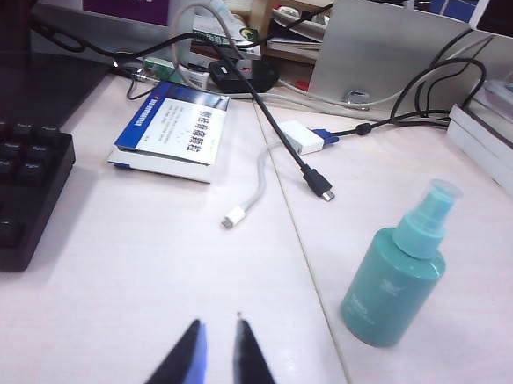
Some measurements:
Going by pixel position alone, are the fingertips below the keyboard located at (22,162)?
yes
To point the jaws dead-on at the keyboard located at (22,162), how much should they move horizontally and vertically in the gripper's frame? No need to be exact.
17 cm left, 6 cm down
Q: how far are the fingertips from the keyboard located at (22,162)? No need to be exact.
28 cm
